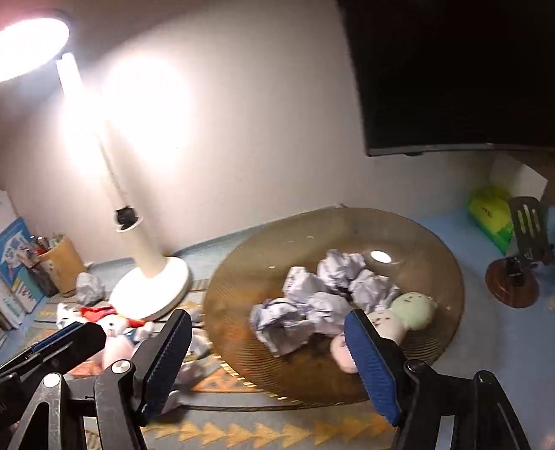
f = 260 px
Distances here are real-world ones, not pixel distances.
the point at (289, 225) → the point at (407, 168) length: 22.0 cm
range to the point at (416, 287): 24.7 cm
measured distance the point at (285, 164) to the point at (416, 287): 25.4 cm
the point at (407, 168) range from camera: 38.5 cm
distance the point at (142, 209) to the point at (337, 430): 44.8 cm
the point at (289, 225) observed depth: 35.8 cm
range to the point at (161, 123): 35.8 cm
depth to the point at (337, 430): 17.2 cm
